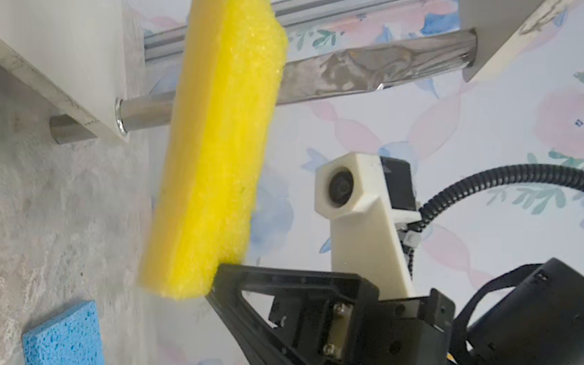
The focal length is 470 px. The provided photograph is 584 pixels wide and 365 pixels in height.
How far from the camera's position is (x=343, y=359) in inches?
9.48

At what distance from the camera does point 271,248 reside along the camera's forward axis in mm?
777

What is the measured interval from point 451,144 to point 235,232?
2.066ft

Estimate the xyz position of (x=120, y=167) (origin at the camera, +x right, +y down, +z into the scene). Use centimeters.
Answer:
(-21.6, -2.2, 58.8)

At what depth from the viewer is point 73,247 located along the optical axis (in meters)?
0.41

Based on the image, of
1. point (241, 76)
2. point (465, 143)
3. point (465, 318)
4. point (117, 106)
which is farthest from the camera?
point (465, 143)

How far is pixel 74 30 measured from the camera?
0.33 metres

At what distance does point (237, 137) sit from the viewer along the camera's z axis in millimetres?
218

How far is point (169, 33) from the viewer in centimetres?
83.1

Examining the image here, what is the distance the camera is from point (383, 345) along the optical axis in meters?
0.24

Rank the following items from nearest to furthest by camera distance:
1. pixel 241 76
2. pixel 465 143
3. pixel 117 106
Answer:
pixel 241 76 < pixel 117 106 < pixel 465 143

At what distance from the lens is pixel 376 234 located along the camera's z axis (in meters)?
0.29

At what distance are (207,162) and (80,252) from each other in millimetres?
290

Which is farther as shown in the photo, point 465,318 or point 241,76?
point 465,318

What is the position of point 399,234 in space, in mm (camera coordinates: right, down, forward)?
(58, 31, 309)

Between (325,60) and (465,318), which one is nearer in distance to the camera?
(465,318)

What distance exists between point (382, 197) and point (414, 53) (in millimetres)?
158

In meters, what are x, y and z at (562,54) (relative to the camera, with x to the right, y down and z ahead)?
(0.337, -0.146, 0.837)

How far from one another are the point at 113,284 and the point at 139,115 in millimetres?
204

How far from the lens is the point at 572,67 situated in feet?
2.73

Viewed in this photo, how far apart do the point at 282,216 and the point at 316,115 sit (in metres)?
0.16

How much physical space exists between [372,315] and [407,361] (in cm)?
3.0
